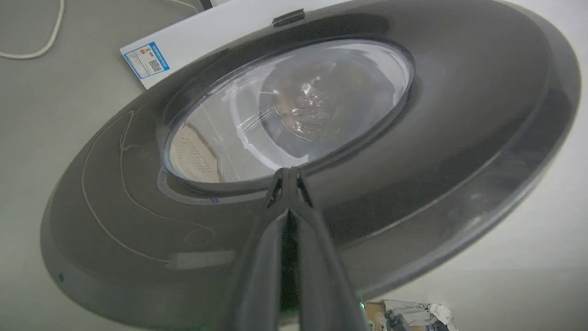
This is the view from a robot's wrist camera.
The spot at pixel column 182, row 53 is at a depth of 54 centimeters.
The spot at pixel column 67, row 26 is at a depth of 46 centimeters.
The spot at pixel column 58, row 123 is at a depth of 44 centimeters.
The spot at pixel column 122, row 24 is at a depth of 57 centimeters.
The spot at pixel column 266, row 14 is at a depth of 47 centimeters.
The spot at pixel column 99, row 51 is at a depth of 52 centimeters.
